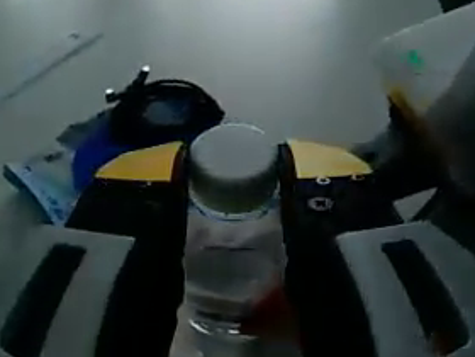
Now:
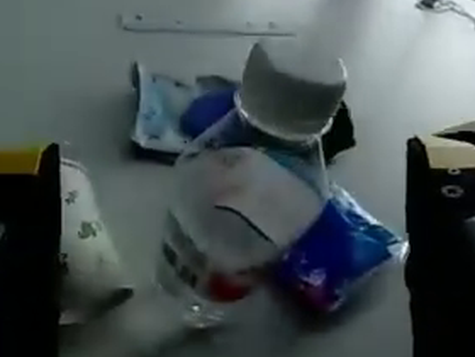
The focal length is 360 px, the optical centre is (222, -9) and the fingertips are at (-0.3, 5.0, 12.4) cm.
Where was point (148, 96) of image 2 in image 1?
[38, 188]
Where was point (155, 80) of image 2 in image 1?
[30, 168]
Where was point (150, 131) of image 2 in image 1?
[66, 221]
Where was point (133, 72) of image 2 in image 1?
[7, 174]
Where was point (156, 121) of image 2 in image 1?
[62, 205]
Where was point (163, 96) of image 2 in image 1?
[47, 177]
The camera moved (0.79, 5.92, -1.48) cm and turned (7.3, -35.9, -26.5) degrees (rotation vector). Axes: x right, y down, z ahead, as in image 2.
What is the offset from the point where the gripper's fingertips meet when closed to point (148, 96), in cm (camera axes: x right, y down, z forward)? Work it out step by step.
Same point in image 1: (38, 188)
Lens distortion: too large to triangulate
Depth ≈ 31.4 cm
Right of the camera ≈ -6.7 cm
Down from the camera ≈ 9.5 cm
Offset = (right, down, depth) − fingertips = (-6.7, 9.5, 31.4) − (-0.3, 5.0, 12.4) = (-6.4, 4.5, 19.0) cm
If I closed now, would that point be between the fingertips? no
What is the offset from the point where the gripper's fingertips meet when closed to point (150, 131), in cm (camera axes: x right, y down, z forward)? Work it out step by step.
Same point in image 1: (66, 221)
Lens distortion: too large to triangulate
Depth ≈ 27.8 cm
Right of the camera ≈ -6.0 cm
Down from the camera ≈ 11.6 cm
Offset = (right, down, depth) − fingertips = (-6.0, 11.6, 27.8) − (-0.3, 5.0, 12.4) = (-5.7, 6.6, 15.4) cm
If I closed now, would that point be between the fingertips? no
